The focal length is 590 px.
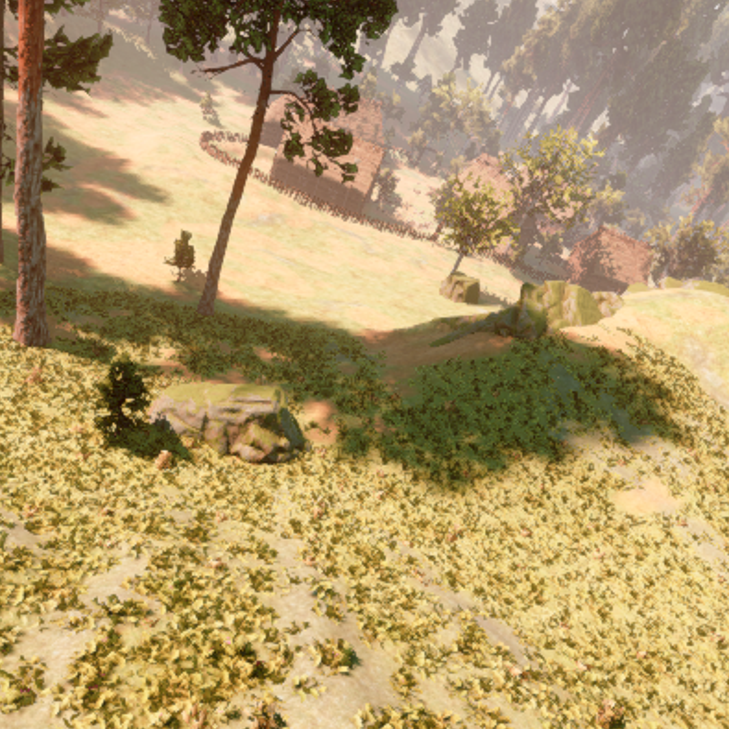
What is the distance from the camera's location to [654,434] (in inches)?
1119

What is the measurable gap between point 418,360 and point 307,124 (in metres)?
53.8

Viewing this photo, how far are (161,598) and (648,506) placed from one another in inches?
805

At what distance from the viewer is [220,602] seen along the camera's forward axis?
13.6m

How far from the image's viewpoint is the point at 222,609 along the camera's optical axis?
13388 millimetres

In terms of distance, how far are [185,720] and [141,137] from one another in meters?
70.1

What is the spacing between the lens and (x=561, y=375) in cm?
3095

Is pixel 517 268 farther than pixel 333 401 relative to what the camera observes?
Yes

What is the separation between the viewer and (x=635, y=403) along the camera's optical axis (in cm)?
2994

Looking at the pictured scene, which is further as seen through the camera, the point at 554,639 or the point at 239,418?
the point at 239,418

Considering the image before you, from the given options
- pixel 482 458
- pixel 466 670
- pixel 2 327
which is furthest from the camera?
pixel 2 327

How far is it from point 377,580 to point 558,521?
31.8ft

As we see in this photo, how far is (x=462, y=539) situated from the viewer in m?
21.6

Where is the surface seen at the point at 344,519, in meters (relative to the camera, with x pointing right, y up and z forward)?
(-0.74, -5.57, 20.37)

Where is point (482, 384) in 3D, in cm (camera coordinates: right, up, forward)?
(606, -125, 3115)

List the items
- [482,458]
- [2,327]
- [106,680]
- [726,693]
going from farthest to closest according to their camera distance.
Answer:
[2,327]
[482,458]
[726,693]
[106,680]

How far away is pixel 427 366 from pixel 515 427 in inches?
287

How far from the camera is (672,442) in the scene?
28221 millimetres

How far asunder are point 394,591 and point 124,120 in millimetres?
72215

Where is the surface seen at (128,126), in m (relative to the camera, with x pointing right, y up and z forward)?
(-27.46, 26.86, 71.59)

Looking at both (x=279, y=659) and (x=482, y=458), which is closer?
(x=279, y=659)

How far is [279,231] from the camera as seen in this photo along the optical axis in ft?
202

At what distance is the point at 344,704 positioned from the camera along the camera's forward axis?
36.3ft
